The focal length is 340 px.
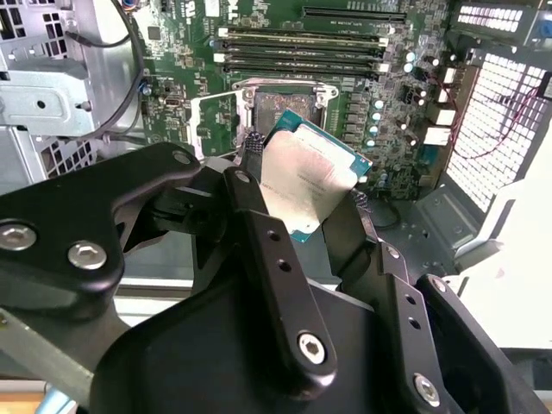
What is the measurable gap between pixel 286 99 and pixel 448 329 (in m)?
0.276

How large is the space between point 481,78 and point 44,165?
14.89 inches

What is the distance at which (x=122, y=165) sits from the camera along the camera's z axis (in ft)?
0.297

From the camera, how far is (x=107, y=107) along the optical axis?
0.351 metres

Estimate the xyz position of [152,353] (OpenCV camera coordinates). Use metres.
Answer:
(-0.021, 0.025, 0.057)

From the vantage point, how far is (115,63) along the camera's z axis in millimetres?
329

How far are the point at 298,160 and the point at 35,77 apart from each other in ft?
0.736

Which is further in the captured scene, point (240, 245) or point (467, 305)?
point (467, 305)

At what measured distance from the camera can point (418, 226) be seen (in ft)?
1.091

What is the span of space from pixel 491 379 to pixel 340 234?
0.230 feet

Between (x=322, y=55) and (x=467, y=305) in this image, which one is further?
(x=322, y=55)

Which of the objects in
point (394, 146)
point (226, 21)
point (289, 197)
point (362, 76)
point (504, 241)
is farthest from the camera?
point (394, 146)

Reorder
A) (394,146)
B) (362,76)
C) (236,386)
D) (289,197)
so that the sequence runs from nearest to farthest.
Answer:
(236,386)
(289,197)
(362,76)
(394,146)

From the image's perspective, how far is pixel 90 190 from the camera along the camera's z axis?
3.09 inches

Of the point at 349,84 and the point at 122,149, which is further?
the point at 122,149

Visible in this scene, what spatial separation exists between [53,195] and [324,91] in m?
0.295

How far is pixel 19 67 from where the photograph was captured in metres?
0.248

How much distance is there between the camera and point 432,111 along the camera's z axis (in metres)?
0.329

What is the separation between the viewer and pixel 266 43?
30.6cm

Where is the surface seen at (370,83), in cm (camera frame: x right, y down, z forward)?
(9.2, -11.8, 32.8)

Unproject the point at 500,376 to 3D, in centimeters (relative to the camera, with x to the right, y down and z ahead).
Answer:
(5.5, 4.2, 8.2)

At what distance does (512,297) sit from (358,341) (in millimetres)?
276

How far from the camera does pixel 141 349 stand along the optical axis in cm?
5.7
